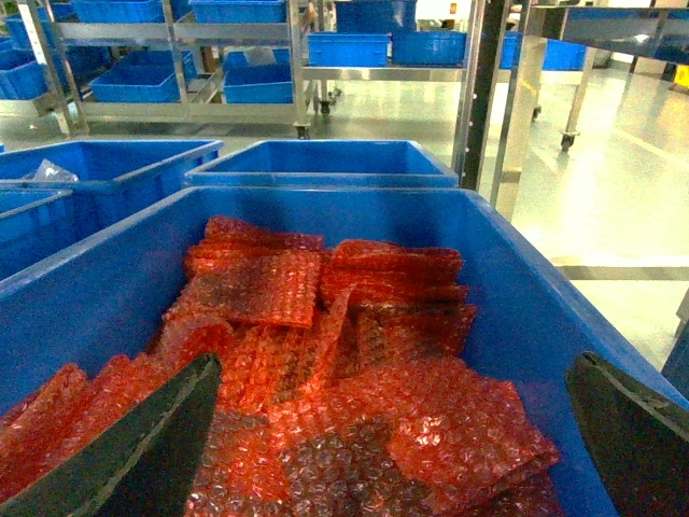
camera range to the red bubble wrap located at (324, 357) ... 0.316 m
camera range to the point at (93, 242) ... 0.333 m
camera range to the point at (507, 455) ... 0.221 m
camera range to the point at (508, 199) ... 0.803 m
camera range to the point at (347, 279) ... 0.437 m
camera range to the point at (318, 163) ... 0.978 m
